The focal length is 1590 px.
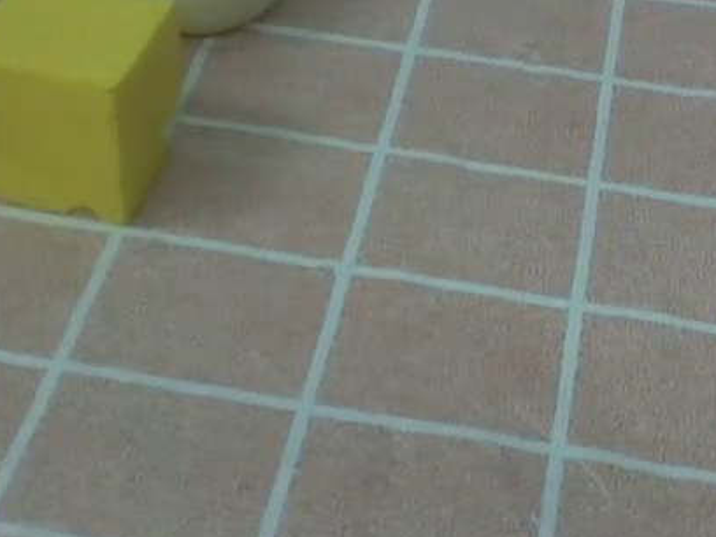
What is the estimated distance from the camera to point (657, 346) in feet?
1.01

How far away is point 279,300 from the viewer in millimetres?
313

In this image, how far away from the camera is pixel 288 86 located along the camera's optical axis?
14.60 inches

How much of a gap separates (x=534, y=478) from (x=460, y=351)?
3.3 centimetres

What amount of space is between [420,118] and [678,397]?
0.10 metres

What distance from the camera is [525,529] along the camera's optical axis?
0.28 meters

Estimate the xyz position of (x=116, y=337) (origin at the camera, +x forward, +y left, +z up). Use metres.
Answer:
(0.306, 0.046, -0.013)

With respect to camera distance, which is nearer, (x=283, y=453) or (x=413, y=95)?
(x=283, y=453)

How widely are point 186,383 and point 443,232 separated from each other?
0.07m

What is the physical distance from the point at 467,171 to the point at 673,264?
0.165 feet

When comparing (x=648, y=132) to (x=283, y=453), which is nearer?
(x=283, y=453)

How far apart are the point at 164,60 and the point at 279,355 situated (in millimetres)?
74

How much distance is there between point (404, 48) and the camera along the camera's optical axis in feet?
1.26

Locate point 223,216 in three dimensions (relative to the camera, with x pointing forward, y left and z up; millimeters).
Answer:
(336, 28, 11)

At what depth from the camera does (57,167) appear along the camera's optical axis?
32.8 cm

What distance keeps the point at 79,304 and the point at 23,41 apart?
5.5 centimetres

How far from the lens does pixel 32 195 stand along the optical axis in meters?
0.34

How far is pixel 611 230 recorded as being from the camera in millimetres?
333

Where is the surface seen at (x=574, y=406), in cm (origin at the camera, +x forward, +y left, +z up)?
(29.7, -4.1, -2.6)

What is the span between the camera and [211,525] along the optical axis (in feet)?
0.91
